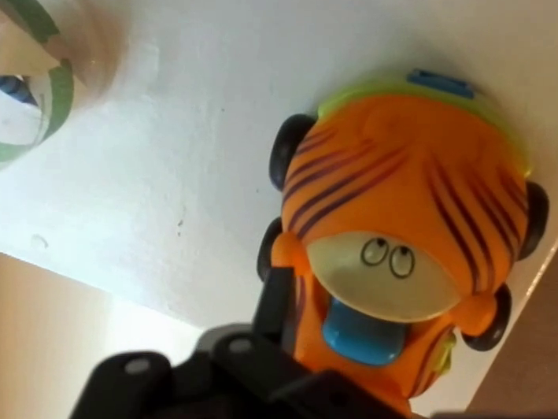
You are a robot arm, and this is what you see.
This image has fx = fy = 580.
- What's the range from the camera to pixel column 51, row 226, in cm? Format: JSON
- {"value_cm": 28.2}
- Can you tell how far the orange toy car at column 400, row 198 is from the camera, in cm? Format: JSON
- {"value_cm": 16.3}
- distance from camera to pixel column 439, row 15, in cm? Format: JSON
- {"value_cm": 19.0}
- Guess how far pixel column 117, row 244 is from the lens. Measure in cm. Format: JSON
- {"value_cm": 27.5}
- does the camera sit more than 10 centimetres from pixel column 310, row 181
Format: JSON
- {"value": true}
